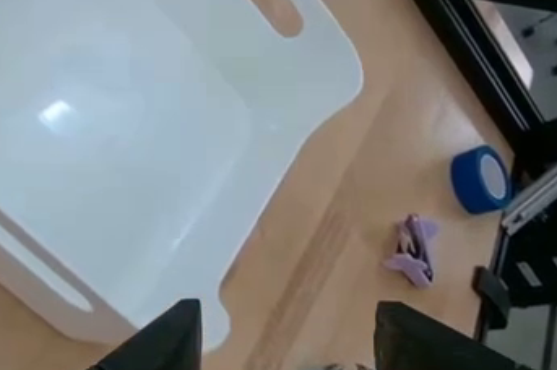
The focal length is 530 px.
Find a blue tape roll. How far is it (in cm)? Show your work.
Position in the image: (479, 169)
Endpoints: (471, 150), (489, 211)
Apparent size = √((489 − 471)² + (211 − 150)²) = 64 px
Physical size ≈ 5.7 cm
Distance = focal length × physical size ÷ apparent size = 530 × 5.7 ÷ 64 = 47.2 cm
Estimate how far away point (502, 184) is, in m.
0.486
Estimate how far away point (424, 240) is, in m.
0.392
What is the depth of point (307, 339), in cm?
31.8
